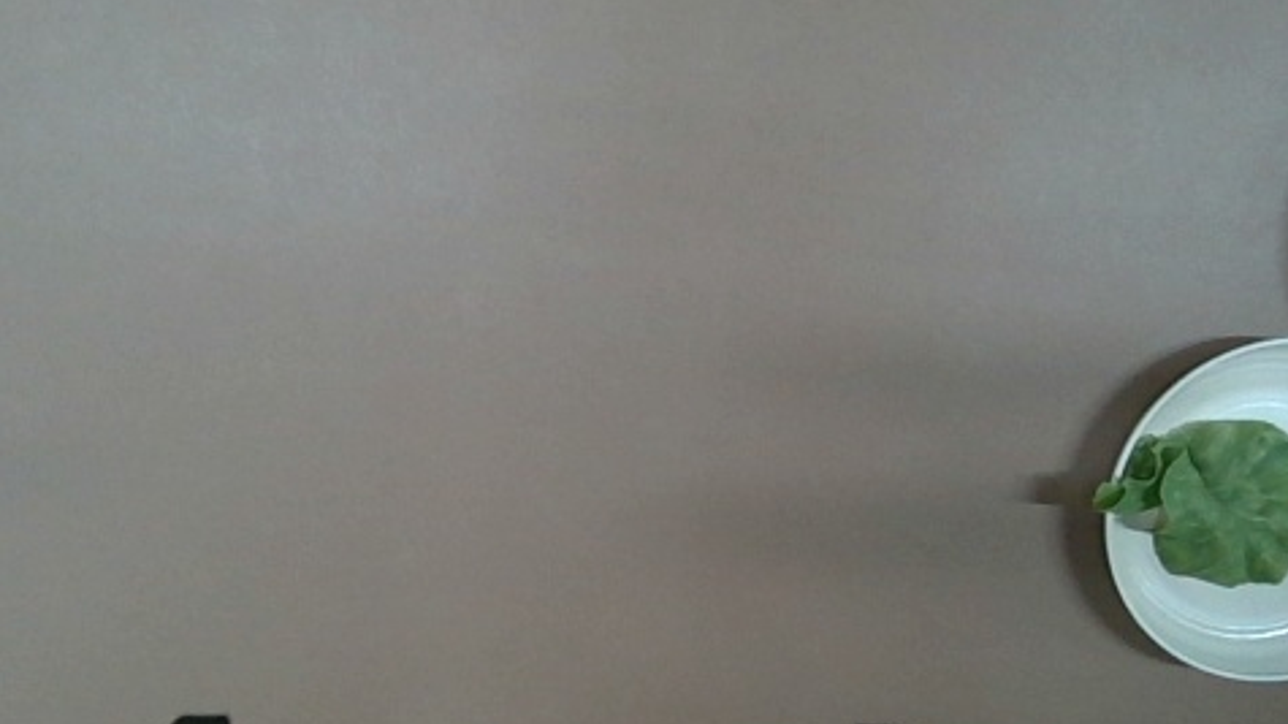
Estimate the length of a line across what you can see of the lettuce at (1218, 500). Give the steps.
Real size ≈ 9.9 cm
Opposite edges: (1163, 564), (1282, 429)
Size in pixels = √((1282 - 1163)² + (564 - 429)²) = 180 px
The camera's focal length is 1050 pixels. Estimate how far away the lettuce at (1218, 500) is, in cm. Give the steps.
Distance = focal length · real size / size in pixels = 1050 · 9.9 / 180 = 57.8 cm
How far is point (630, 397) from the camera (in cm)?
59.7
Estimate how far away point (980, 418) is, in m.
0.598
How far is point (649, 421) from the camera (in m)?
0.599
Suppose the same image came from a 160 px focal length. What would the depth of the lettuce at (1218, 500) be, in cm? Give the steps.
Distance = focal length · real size / size in pixels = 160 · 9.9 / 180 = 8.8 cm
